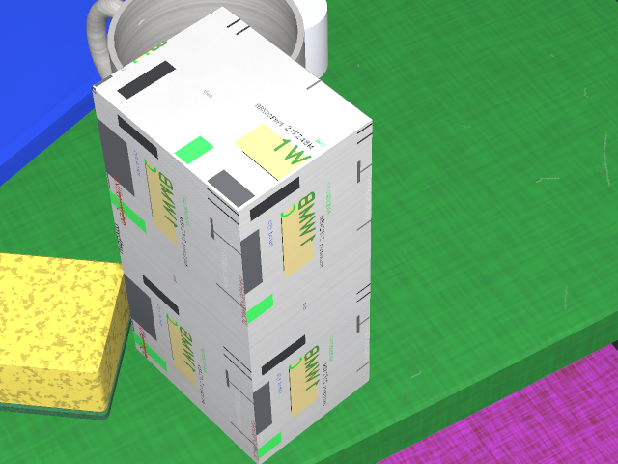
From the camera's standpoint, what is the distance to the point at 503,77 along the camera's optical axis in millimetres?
893

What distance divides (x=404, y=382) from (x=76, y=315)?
15.3 cm

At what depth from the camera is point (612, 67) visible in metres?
0.896

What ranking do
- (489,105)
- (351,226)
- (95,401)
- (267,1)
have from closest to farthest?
(351,226) → (95,401) → (267,1) → (489,105)

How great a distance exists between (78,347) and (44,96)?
0.200 m

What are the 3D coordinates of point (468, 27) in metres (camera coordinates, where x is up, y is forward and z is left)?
(0.113, 0.919, -0.088)

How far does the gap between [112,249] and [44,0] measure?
18.7 centimetres

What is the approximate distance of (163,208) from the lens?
660mm

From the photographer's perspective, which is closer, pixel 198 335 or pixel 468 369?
pixel 198 335

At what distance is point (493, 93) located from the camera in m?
0.886

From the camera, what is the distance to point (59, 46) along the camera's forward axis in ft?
2.989

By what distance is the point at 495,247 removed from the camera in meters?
0.818

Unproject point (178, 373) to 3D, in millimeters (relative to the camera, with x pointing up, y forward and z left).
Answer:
(-64, 756, 59)

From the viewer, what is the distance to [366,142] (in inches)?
25.26

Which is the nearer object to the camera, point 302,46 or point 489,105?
point 302,46

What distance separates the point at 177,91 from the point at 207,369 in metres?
0.139

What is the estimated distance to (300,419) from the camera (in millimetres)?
742

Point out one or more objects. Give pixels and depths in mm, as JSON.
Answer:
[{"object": "box", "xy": [241, 227], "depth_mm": 615}]
